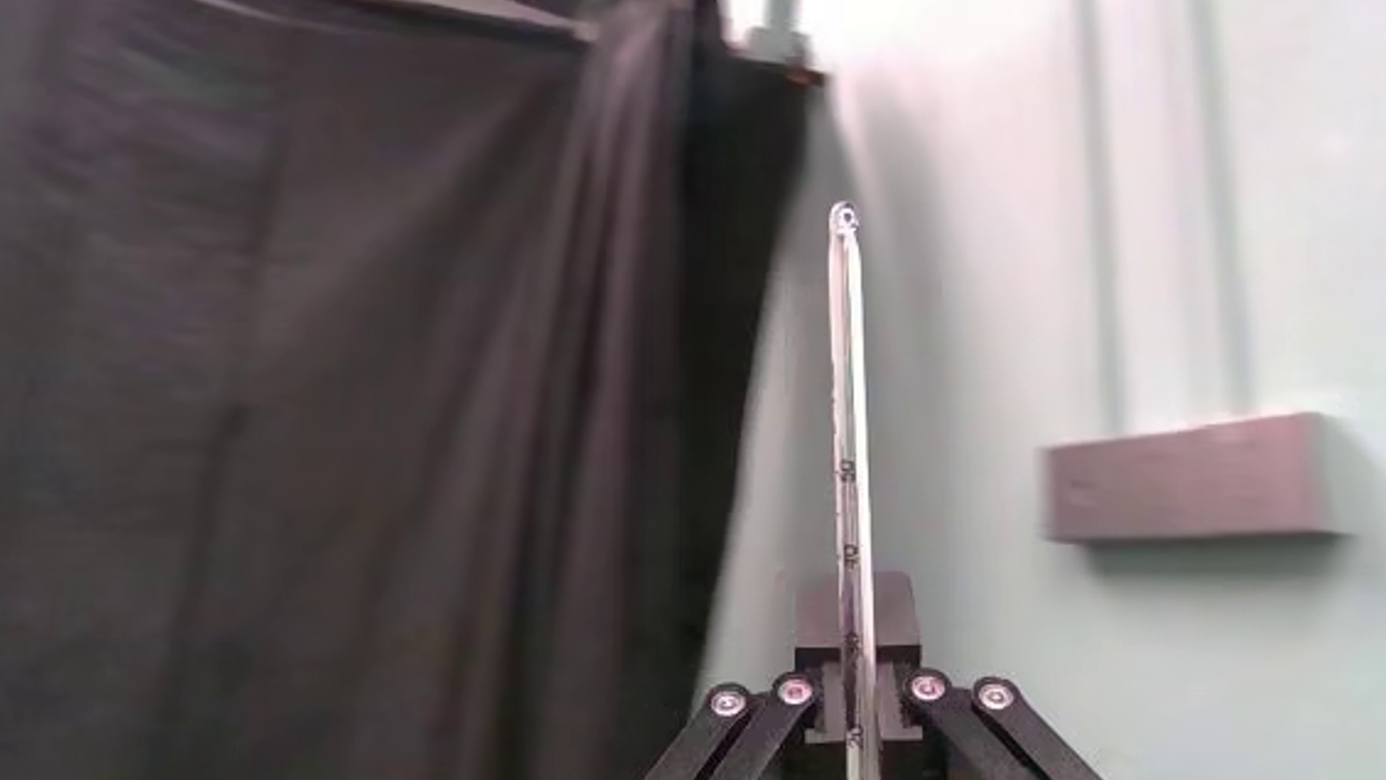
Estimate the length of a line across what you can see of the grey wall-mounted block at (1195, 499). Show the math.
Real span ≈ 8.5 cm
Endpoints: (1193, 428), (1197, 538)
Span in the image = √((1197 − 1193)² + (538 − 428)²) = 110 px
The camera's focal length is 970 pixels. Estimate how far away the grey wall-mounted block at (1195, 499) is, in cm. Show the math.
Distance = focal length × real span / span in the image = 970 × 8.5 / 110 = 75.0 cm
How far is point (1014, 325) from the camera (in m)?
1.029
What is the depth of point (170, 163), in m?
1.174
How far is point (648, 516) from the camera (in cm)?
99.0
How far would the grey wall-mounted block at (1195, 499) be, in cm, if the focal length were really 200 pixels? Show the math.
Distance = focal length × real span / span in the image = 200 × 8.5 / 110 = 15.5 cm
